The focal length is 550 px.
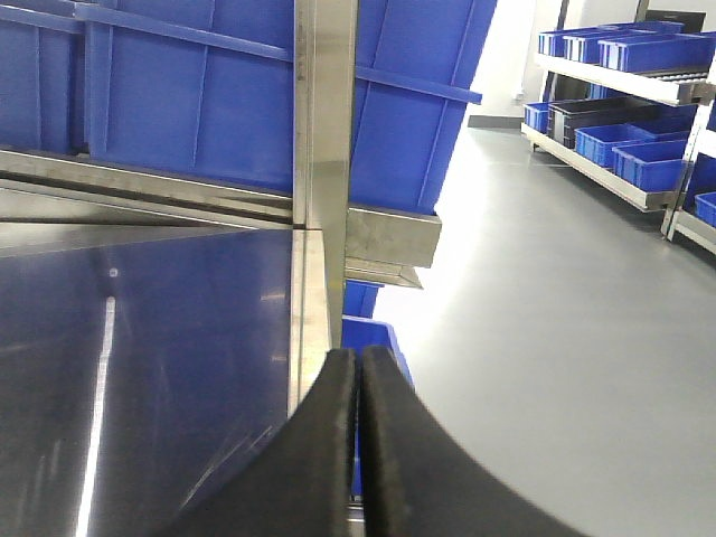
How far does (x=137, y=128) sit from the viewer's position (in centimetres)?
66.7

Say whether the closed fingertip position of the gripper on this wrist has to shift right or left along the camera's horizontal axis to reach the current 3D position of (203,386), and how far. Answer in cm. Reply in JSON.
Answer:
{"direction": "left", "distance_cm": 10.5}

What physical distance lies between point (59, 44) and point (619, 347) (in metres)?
1.87

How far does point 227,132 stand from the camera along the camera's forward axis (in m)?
0.68

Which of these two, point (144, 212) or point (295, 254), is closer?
point (295, 254)

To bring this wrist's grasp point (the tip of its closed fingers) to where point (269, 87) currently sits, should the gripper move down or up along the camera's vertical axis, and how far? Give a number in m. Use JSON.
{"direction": "up", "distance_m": 0.221}

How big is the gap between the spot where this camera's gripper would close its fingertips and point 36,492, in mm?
252

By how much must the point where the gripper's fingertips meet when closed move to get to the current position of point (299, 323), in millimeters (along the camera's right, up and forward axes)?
(-50, -32, 338)

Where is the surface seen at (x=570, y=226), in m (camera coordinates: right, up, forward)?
(1.128, 0.120, 2.988)

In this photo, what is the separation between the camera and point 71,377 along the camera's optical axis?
0.37 meters

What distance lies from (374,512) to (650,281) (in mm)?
2672

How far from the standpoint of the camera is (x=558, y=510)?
126.4 cm

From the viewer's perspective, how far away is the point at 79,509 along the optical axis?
0.28m

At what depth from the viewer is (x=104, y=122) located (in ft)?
2.17

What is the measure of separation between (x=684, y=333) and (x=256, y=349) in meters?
2.06

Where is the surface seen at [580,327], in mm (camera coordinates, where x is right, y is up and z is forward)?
(804, -286, 2034)

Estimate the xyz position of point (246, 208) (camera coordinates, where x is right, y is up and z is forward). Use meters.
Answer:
(-0.138, 0.050, 0.681)

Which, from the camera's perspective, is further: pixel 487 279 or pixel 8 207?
pixel 487 279

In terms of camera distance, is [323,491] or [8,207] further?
[8,207]

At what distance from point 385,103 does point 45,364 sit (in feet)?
1.55

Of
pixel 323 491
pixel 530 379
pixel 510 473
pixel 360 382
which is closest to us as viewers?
pixel 323 491

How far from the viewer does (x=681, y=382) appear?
1.76m

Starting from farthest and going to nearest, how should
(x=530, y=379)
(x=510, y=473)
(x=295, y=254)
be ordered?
1. (x=530, y=379)
2. (x=510, y=473)
3. (x=295, y=254)

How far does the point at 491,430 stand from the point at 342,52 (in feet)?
3.97

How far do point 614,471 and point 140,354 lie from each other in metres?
1.35

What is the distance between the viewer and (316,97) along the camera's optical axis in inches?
23.44

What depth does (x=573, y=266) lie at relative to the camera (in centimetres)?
252.2
